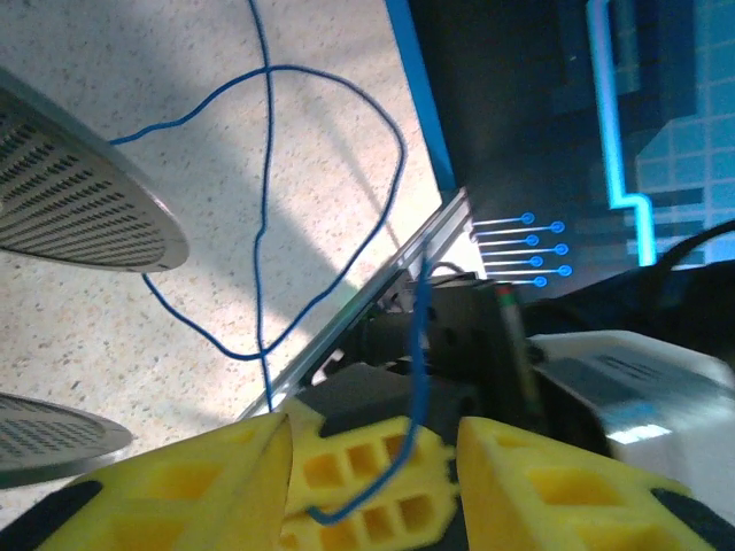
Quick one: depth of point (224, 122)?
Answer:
Around 34.0 centimetres.
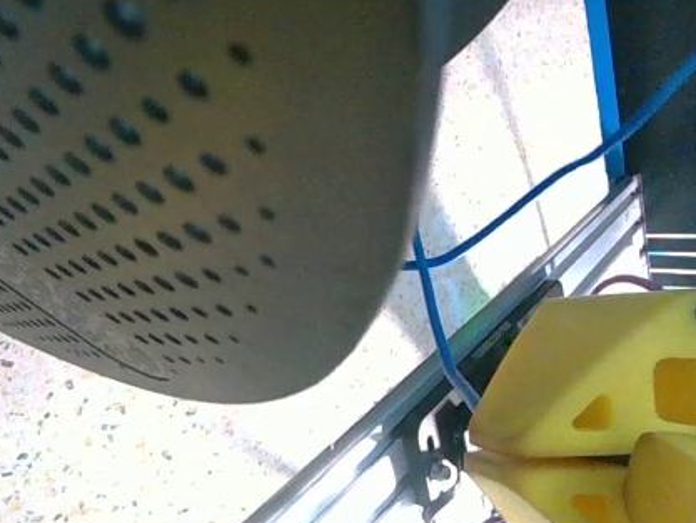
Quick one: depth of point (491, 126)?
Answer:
Around 42.1 centimetres.
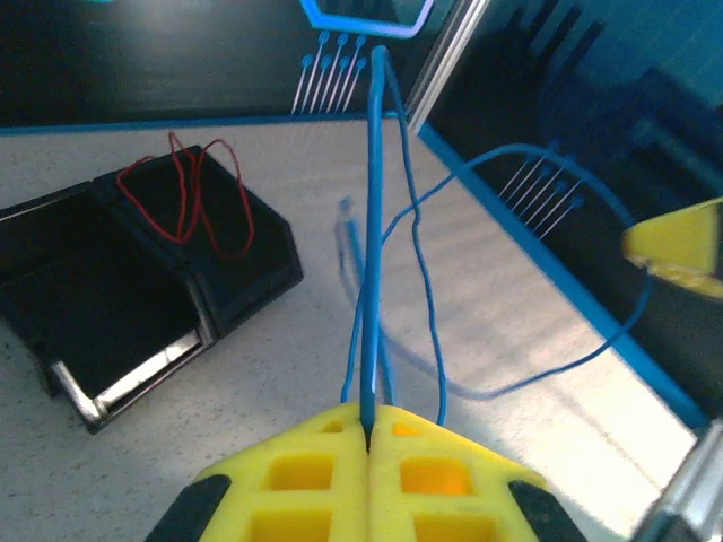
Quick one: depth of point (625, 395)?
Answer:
Around 59.5 centimetres.
